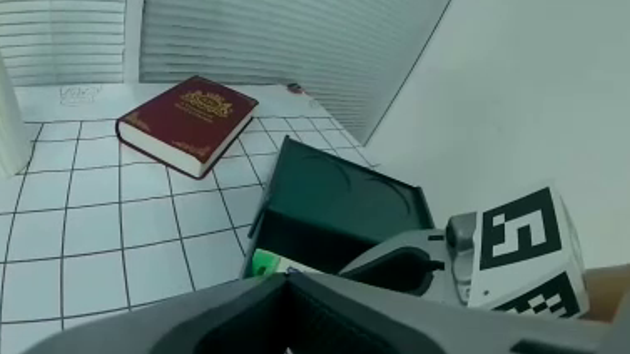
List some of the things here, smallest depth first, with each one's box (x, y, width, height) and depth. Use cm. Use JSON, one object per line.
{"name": "dark green box", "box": [244, 137, 190, 139], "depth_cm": 29.6}
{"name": "dark red book", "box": [117, 77, 140, 102], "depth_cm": 38.3}

